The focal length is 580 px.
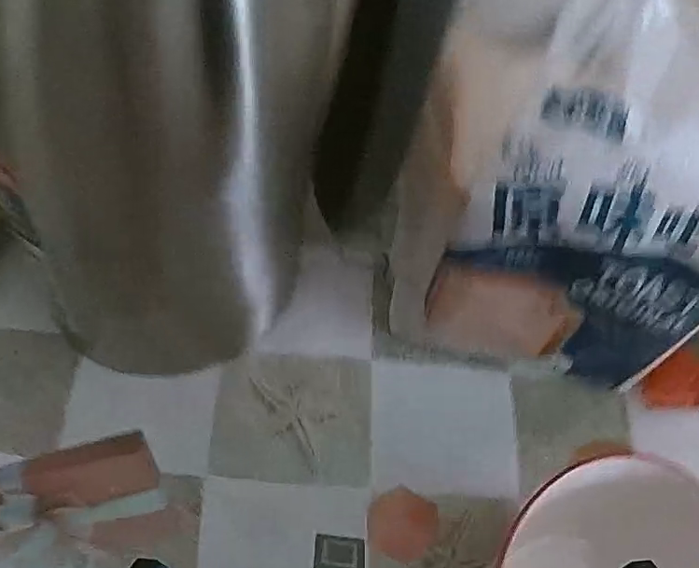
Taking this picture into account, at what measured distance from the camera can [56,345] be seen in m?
0.243

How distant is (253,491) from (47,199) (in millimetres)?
136

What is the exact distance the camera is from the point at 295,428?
0.234m

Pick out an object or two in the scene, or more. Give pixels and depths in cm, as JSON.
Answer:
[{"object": "steel kettle", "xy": [132, 76], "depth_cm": 14.0}, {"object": "bread bag", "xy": [617, 216], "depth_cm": 17.2}]

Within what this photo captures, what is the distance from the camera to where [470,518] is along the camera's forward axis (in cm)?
22.0

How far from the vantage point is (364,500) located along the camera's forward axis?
21.9 centimetres

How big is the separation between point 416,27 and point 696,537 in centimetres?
20.0

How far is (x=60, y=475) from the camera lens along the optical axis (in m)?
0.207

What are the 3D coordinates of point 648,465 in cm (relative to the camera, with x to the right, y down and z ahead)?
(10.6, 6.1, 17.6)

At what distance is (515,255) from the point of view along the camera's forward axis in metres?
0.196

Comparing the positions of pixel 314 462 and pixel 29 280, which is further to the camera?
pixel 29 280

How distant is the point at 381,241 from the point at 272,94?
0.482 feet

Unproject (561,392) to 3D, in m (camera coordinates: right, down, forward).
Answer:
(0.103, 0.050, 0.262)

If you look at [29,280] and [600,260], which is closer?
[600,260]

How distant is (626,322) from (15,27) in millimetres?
233

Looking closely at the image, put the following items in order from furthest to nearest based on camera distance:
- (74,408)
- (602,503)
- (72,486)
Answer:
(74,408) → (72,486) → (602,503)

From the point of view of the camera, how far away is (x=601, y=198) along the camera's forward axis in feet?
0.553

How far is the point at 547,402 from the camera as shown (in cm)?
25.8
